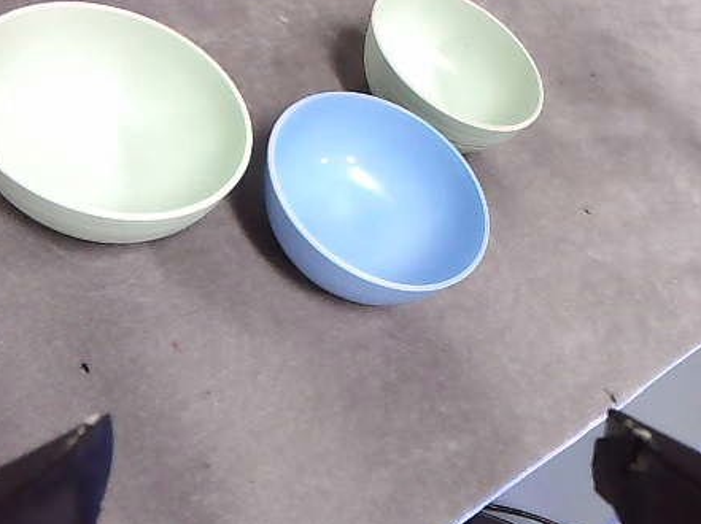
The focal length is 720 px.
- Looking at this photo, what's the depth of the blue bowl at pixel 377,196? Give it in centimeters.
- Estimated at 46.6 cm.
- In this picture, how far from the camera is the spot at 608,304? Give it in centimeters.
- Approximately 52.0 cm.
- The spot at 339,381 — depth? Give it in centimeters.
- It's 38.9 cm away.
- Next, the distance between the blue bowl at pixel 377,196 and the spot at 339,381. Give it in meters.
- roughly 0.135 m
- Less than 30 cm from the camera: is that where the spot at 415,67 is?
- no
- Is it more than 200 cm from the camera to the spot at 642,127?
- no
